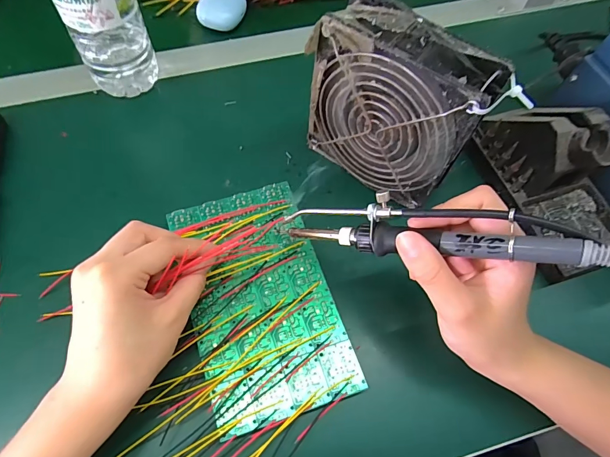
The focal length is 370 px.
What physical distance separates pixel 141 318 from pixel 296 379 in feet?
0.36

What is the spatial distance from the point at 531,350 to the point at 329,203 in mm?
182

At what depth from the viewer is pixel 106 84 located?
364 mm

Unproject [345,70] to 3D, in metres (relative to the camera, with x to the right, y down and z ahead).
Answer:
(0.027, -0.106, 0.264)

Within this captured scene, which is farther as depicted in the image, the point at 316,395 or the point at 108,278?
the point at 316,395

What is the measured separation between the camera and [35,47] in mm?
516

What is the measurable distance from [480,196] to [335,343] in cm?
13.1

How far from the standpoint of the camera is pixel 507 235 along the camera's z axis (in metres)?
0.20

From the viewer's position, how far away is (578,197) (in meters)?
0.33

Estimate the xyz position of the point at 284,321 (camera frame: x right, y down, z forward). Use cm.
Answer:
(-1.6, 6.8, 25.9)

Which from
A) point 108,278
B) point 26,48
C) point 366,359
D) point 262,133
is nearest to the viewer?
point 108,278

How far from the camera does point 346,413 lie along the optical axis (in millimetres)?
296

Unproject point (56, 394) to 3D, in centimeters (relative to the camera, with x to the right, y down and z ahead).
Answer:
(-14.5, 9.7, 19.9)

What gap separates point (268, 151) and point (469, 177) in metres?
0.18

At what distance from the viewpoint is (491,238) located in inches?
7.87

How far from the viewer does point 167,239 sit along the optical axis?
0.23m

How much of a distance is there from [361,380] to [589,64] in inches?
12.30

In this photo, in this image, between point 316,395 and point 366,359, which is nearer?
point 316,395

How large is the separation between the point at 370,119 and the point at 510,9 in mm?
313

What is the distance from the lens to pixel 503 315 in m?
0.21

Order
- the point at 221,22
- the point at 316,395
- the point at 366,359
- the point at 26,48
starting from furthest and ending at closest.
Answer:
the point at 26,48, the point at 221,22, the point at 366,359, the point at 316,395

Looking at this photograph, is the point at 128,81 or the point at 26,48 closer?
the point at 128,81

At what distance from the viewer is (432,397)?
11.58 inches
